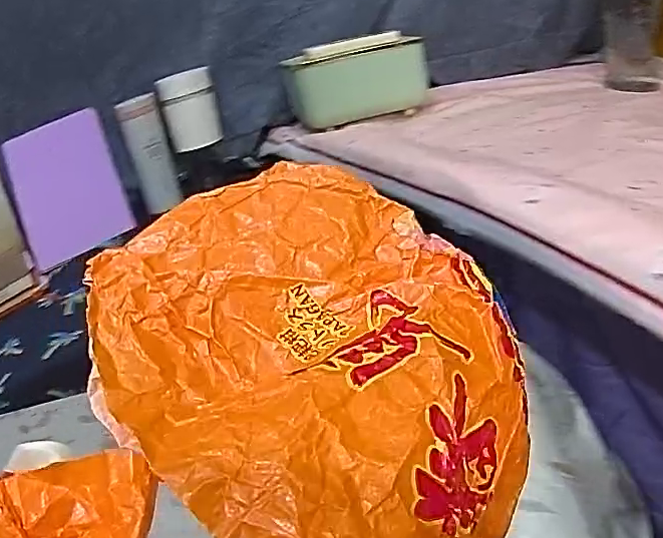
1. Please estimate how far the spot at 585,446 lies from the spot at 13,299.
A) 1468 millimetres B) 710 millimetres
B
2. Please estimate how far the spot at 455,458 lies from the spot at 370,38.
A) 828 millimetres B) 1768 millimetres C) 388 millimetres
A
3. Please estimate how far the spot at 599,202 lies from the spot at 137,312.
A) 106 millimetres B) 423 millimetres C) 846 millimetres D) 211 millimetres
B
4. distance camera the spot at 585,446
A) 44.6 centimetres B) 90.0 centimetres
A
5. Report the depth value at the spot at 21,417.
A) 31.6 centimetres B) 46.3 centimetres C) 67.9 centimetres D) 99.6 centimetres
B
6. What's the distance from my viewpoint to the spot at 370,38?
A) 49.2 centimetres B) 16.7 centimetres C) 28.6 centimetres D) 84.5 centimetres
D
